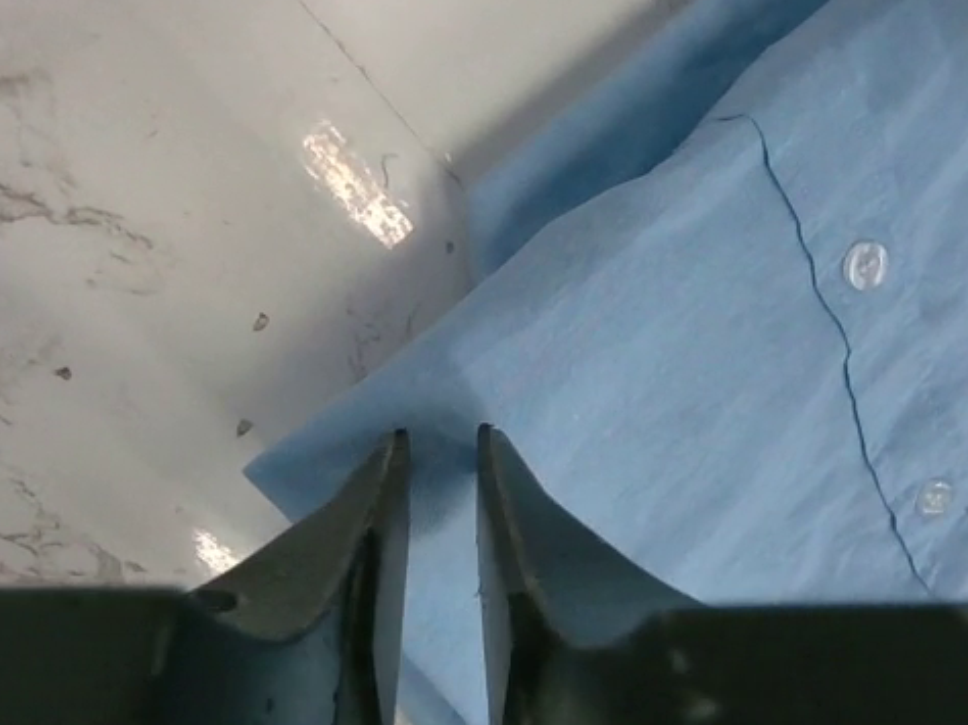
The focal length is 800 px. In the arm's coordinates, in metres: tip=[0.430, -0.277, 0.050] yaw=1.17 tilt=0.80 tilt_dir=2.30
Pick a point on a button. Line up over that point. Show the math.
Button: pixel (866, 260)
Going straight down, the gripper lands at: (434, 446)
Gap right in the image: about 0.109 m
Gap up in the image: about 0.032 m
Image right, in the arm's axes = (cos(yaw), sin(yaw)) = (cos(1.17), sin(1.17)) = (0.390, 0.921)
Image up, in the arm's axes = (-sin(yaw), cos(yaw)) = (-0.921, 0.390)
Move = gap right * image right + gap up * image up = 0.109 * (0.390, 0.921) + 0.032 * (-0.921, 0.390) = (0.013, 0.113) m
Goal = tip + move = (0.430, -0.277) + (0.013, 0.113) = (0.443, -0.164) m
Distance to move = sqrt(0.013^2 + 0.113^2) = 0.114 m
Lined up before the move (within 0.02 m)? 0.114 >= 0.02, so no
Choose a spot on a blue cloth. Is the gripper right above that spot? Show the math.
Blue cloth: pixel (748, 417)
Going straight down, the gripper lands at: (434, 446)
Gap right in the image: about 0.079 m
Gap up in the image: about -0.004 m
Image right, in the arm's axes = (cos(yaw), sin(yaw)) = (cos(1.17), sin(1.17)) = (0.390, 0.921)
Image up, in the arm's axes = (-sin(yaw), cos(yaw)) = (-0.921, 0.390)
Move = gap right * image right + gap up * image up = 0.079 * (0.390, 0.921) + (-0.004) * (-0.921, 0.390) = (0.034, 0.071) m
Goal = tip + move = (0.430, -0.277) + (0.034, 0.071) = (0.464, -0.206) m
Distance to move = sqrt(0.034^2 + 0.071^2) = 0.079 m
Lined up (within 0.02 m)? 0.079 >= 0.02, so no
